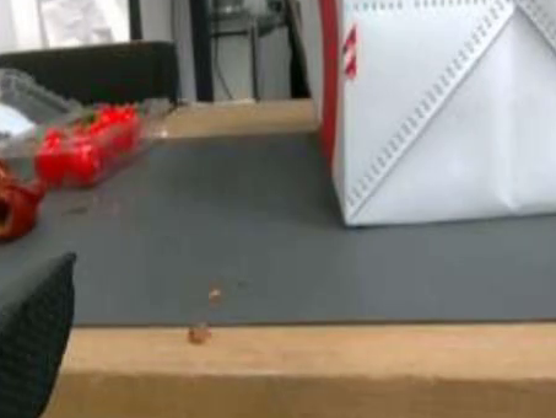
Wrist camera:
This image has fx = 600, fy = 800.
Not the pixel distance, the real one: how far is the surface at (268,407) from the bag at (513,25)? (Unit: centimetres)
21.4 cm.

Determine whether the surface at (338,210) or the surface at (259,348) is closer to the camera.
The surface at (259,348).

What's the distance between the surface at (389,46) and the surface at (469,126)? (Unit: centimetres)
5.7 cm.

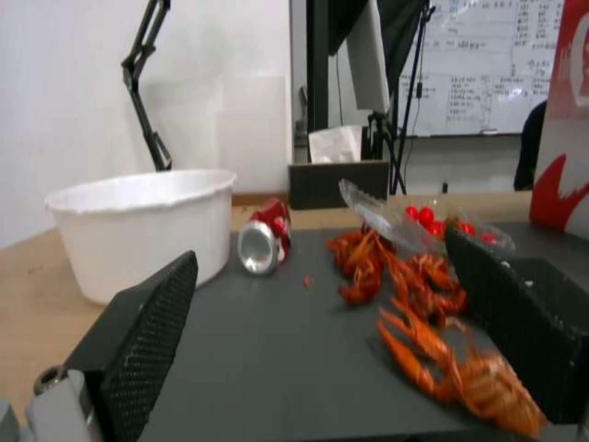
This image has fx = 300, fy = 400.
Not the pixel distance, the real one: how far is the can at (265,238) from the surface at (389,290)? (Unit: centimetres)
14.8 cm.

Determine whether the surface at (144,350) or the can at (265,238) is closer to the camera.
The surface at (144,350).

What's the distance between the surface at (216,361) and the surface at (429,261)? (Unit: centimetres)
23.7 cm.

